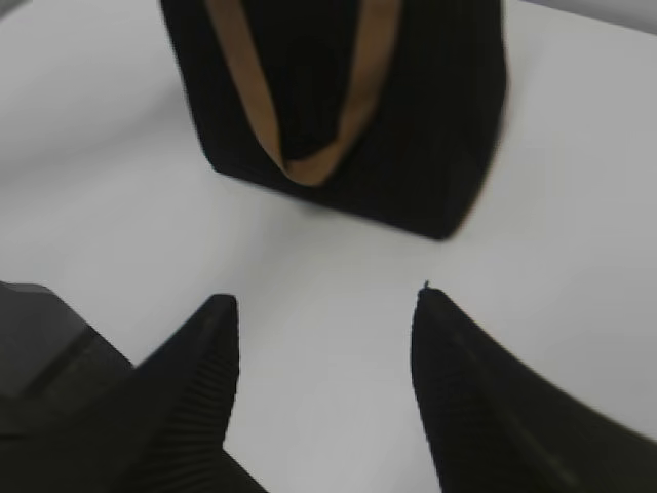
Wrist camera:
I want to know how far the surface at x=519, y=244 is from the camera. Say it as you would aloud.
thirty centimetres

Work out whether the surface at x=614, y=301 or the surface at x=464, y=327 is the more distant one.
the surface at x=614, y=301

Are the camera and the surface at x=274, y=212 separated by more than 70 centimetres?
nope

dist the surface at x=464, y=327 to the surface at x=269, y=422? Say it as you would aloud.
twenty-two centimetres

